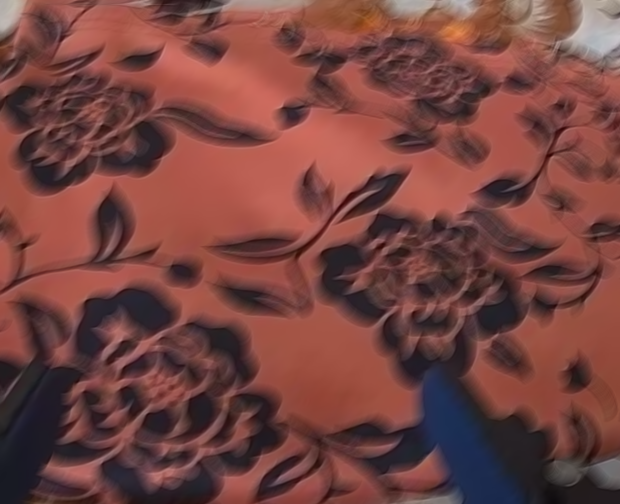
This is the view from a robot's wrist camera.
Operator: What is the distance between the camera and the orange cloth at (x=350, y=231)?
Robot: It's 7.5 in away.
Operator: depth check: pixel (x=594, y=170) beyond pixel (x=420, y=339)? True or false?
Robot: true
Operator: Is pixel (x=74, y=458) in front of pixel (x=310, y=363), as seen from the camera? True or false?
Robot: true
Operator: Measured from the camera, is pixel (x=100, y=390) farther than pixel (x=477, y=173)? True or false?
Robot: false
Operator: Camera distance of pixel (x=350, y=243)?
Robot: 7.4 in or so.
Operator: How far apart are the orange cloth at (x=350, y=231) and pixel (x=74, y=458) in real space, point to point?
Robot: Best guess: 4.9 in.
